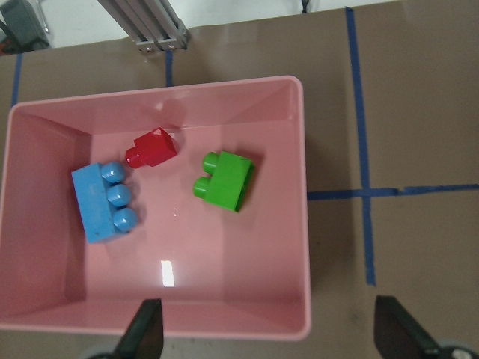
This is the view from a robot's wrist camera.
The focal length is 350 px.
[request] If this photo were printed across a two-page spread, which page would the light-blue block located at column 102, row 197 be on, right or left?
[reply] left
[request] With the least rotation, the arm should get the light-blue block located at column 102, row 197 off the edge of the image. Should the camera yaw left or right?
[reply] right
